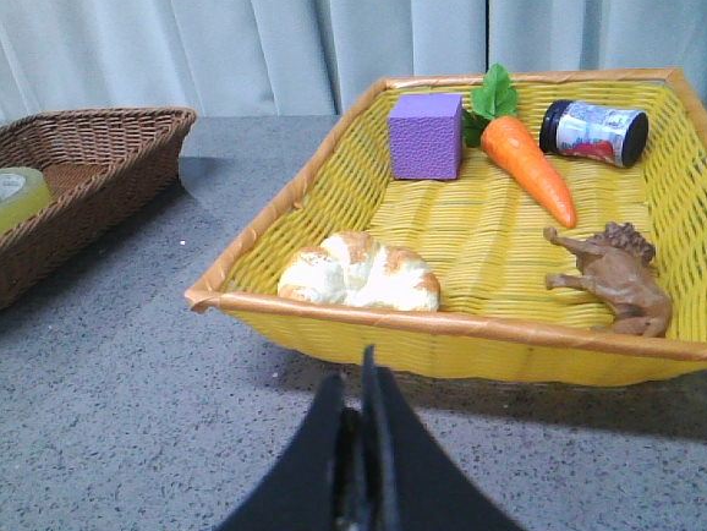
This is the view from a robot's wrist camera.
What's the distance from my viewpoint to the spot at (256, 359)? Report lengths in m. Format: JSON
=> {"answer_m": 0.386}
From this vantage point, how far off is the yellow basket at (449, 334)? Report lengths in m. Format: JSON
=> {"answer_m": 0.288}
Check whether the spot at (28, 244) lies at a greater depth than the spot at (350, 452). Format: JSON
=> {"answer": true}
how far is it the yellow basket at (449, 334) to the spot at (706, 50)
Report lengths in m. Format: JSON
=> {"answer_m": 0.559}
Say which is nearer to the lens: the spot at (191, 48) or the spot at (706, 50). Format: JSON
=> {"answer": "spot at (706, 50)"}
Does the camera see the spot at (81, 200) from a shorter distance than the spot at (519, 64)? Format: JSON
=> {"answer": true}
